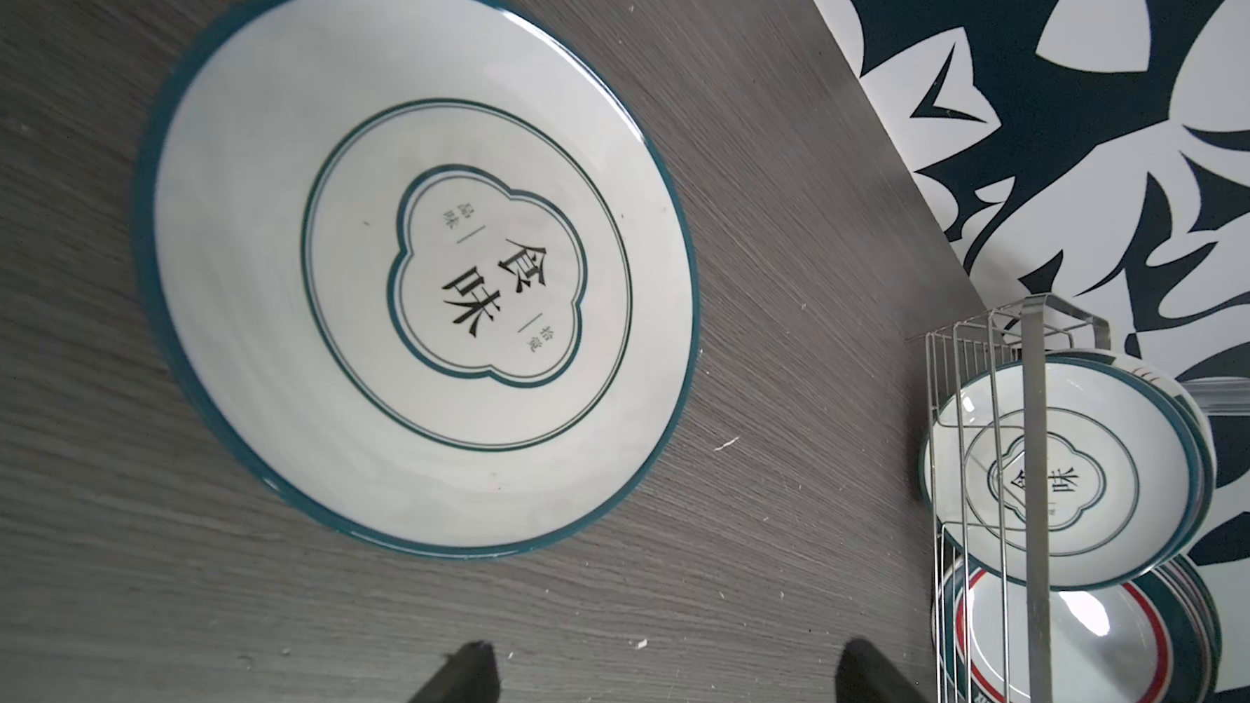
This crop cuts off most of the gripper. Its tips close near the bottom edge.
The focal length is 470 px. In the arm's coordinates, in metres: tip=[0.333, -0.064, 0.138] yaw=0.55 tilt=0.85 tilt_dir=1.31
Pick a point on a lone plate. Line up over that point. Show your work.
Lone plate: pixel (415, 291)
Where the gripper would land: (459, 557)
Gap right in the image ≈ -0.021 m
Gap up in the image ≈ 0.095 m
Image right, in the arm's axes = (cos(yaw), sin(yaw)) = (cos(0.55), sin(0.55)) = (0.853, 0.523)
Image up, in the arm's axes = (-sin(yaw), cos(yaw)) = (-0.523, 0.853)
Move = gap right · image right + gap up · image up = -0.021 · (0.853, 0.523) + 0.095 · (-0.523, 0.853) = (-0.068, 0.070) m
Goal = tip + move = (0.333, -0.064) + (-0.068, 0.070) = (0.265, 0.006) m
Distance to move = √((-0.068)² + 0.070²) = 0.098 m
Already lined up (within 0.02 m)? 0.098 ≥ 0.02, so no
